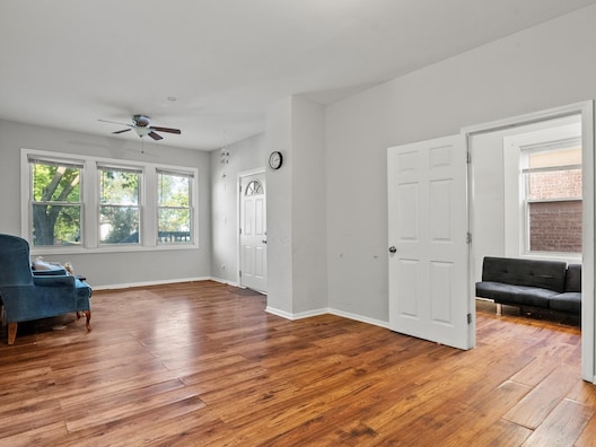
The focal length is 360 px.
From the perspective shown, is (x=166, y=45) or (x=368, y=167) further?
(x=368, y=167)

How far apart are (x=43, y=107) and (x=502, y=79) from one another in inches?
220

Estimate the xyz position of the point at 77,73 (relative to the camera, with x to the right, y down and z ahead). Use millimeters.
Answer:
(-2385, -1614, 3767)

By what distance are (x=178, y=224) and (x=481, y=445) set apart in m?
6.54

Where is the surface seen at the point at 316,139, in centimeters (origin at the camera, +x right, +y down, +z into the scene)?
(24, -111, 478)

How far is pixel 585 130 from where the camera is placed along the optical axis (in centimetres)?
282

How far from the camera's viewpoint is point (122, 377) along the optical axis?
8.85ft

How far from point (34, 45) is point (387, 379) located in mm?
4181

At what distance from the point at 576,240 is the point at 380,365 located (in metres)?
3.81

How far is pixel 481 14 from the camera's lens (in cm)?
288

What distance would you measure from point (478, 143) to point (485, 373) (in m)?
4.01

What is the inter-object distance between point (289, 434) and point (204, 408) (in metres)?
0.60

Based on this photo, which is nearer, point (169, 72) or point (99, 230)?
point (169, 72)

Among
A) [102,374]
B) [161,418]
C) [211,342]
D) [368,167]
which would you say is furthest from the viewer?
[368,167]

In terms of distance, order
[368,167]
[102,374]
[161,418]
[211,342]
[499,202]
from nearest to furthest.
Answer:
[161,418]
[102,374]
[211,342]
[368,167]
[499,202]

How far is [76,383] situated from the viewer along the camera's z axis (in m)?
2.58

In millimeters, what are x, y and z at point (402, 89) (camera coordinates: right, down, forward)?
(1137, -1467, 4024)

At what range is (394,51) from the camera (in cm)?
345

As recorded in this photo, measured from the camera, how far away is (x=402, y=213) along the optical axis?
3910 millimetres

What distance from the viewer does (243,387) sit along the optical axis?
2551mm

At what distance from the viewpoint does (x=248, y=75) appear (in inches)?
154

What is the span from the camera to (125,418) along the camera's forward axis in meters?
2.11

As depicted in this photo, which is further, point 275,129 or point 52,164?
point 52,164
